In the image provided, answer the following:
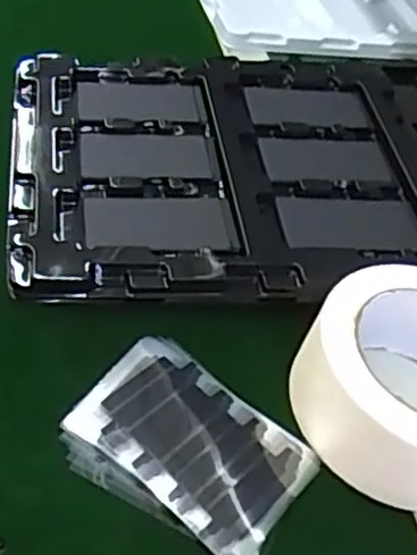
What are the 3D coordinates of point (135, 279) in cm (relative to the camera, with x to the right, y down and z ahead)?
(-4.2, 0.1, 40.3)

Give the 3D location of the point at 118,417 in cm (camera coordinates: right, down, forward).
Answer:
(-4.4, 6.8, 34.5)

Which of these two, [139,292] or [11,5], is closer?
[139,292]

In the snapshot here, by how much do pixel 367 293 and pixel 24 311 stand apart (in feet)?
0.61

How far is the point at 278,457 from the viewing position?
353 mm

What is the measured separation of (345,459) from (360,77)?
1.112ft

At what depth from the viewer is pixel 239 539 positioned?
31.8 cm

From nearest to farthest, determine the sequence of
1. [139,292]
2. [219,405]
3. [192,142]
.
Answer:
1. [219,405]
2. [139,292]
3. [192,142]

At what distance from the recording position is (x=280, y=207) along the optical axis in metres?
0.46

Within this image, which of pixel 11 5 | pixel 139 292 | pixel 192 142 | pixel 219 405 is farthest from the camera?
pixel 11 5

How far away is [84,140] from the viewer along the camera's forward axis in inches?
19.12

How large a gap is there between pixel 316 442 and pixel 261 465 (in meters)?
0.03

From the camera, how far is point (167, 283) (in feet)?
1.32

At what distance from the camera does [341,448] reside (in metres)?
0.36

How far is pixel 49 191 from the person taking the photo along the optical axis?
43.2 cm

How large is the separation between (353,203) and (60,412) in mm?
244

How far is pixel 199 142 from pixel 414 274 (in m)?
0.18

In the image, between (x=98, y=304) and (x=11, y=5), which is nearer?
(x=98, y=304)

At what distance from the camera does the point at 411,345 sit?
413 millimetres

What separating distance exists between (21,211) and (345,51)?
0.38 m

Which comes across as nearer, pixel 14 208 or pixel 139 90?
pixel 14 208

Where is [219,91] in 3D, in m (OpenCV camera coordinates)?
(0.008, -0.141, 0.537)

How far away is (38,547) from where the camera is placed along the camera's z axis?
1.002ft
